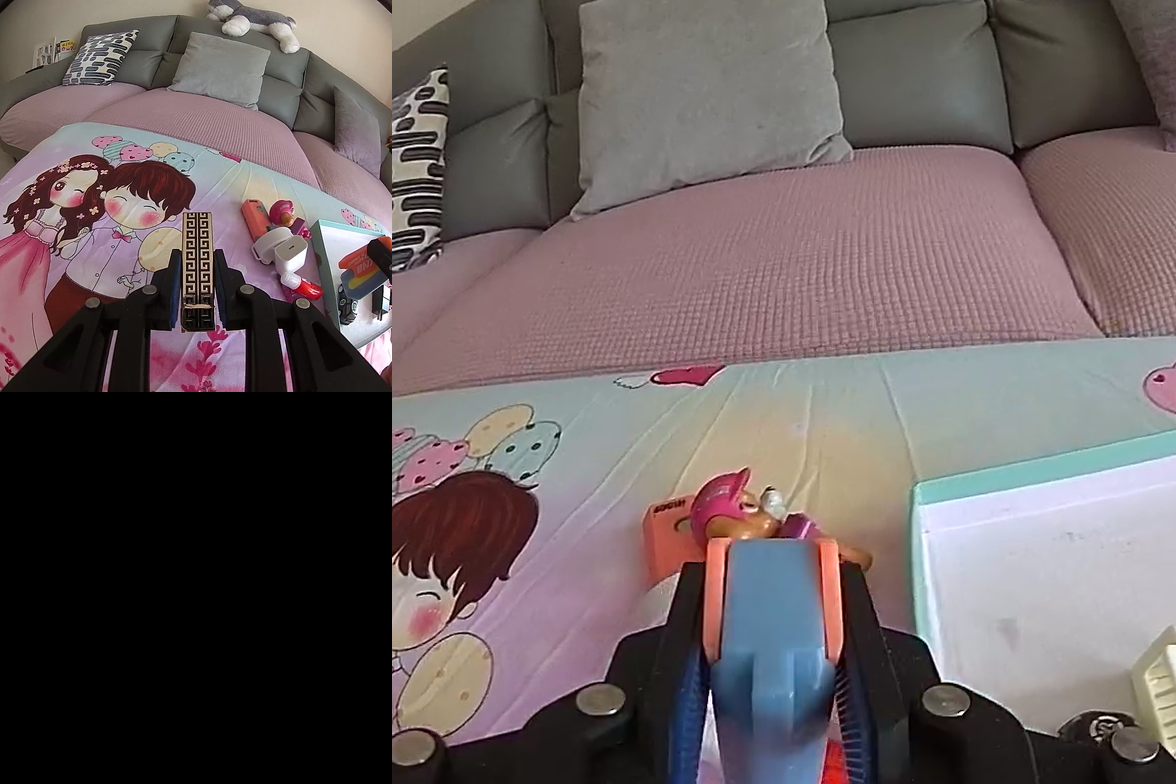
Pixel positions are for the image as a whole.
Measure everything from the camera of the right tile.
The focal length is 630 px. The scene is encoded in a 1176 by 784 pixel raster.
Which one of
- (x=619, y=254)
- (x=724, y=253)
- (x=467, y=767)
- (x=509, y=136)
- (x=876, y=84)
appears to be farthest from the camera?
(x=509, y=136)

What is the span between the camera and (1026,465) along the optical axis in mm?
255

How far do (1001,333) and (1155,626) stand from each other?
10.55 inches

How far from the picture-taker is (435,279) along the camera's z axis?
2.917ft

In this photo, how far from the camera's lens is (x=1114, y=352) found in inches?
13.79

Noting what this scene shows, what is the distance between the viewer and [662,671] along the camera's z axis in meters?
0.082

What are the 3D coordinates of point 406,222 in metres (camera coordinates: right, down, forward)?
(-0.668, -0.309, 0.950)

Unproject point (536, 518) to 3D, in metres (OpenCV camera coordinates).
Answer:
(-0.145, 0.073, 0.343)

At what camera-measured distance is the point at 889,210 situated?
62.4 centimetres

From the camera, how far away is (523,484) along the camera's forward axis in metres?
0.373

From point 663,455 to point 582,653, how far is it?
0.436ft

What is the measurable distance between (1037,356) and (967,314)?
9.7cm

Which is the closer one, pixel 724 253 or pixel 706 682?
pixel 706 682

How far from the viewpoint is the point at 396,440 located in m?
0.458

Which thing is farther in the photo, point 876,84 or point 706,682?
point 876,84

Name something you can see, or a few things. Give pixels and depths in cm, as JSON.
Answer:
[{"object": "shallow teal-rimmed tray", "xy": [1142, 451], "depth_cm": 25.0}, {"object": "grey sofa", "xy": [855, 1], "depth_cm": 84.0}]

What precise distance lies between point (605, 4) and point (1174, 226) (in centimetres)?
87.7

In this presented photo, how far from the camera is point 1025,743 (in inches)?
2.57
